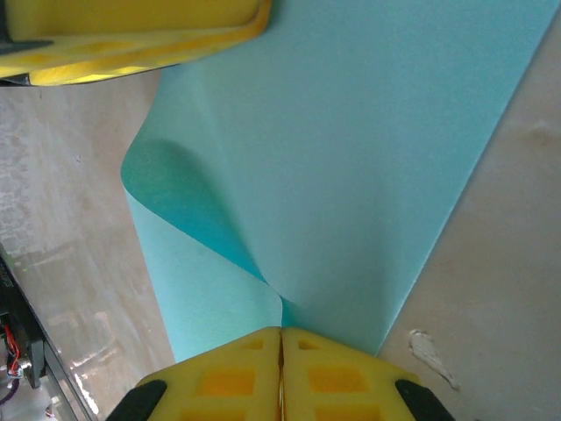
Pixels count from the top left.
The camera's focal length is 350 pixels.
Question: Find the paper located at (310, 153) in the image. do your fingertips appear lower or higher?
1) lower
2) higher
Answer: 1)

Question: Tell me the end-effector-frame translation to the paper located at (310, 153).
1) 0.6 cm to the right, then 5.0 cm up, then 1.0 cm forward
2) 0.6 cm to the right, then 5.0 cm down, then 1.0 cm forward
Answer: 1)

